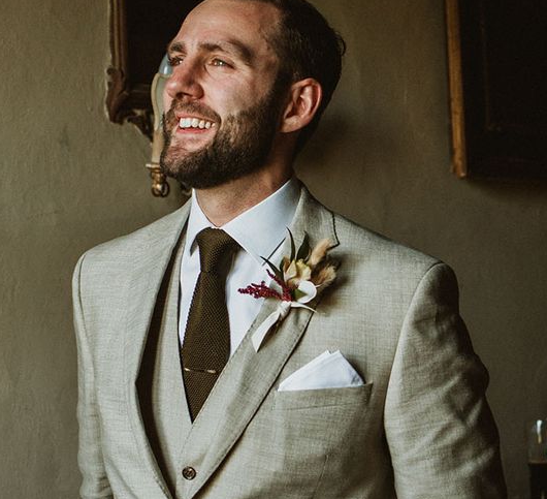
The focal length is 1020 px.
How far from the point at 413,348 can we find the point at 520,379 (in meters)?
1.52

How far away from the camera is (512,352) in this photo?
122 inches

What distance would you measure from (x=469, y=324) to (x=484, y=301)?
0.09 meters

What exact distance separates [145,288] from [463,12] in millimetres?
1577

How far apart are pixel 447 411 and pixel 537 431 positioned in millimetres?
1364

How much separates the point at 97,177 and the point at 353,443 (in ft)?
3.22

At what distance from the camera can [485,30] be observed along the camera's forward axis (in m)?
3.05

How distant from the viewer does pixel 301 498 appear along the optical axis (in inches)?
65.6

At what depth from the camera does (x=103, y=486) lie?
6.38 ft

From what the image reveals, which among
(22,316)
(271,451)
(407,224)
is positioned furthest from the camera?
(407,224)

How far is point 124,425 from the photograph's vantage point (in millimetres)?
1770

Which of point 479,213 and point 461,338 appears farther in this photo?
point 479,213

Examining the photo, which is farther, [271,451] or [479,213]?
[479,213]

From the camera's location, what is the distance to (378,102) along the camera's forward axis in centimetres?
286

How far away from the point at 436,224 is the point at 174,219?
46.5 inches

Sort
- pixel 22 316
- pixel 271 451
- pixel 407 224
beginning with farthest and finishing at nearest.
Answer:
pixel 407 224
pixel 22 316
pixel 271 451

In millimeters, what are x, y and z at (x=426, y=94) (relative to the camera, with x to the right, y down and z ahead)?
(442, -448, 2979)

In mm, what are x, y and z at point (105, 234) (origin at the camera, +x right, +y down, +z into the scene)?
(-388, -36, 2357)

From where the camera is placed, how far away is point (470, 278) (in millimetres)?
3047

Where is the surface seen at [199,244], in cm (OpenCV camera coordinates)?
(-13, -1, 186)

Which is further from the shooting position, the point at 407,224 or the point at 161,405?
the point at 407,224

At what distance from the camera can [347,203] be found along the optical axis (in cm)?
278

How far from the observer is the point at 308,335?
1.75 metres
